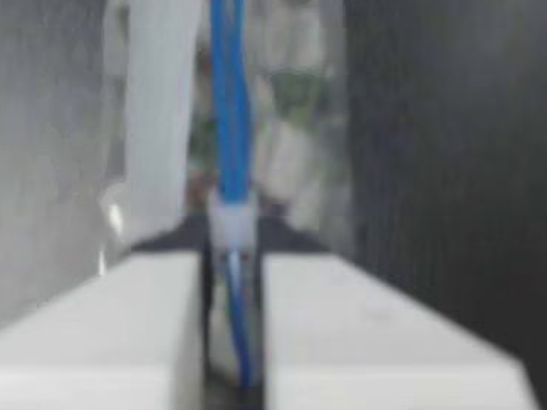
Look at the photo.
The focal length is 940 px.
In this image, the depth of the spot at <19, 6> is roughly 31 cm.
The camera depth at the spot at <111, 240> is 30 cm.
The estimated depth of the spot at <366, 169> from the camera is 32 cm.
From where the picture was taken, the spot at <478, 275> is about 31 cm away.
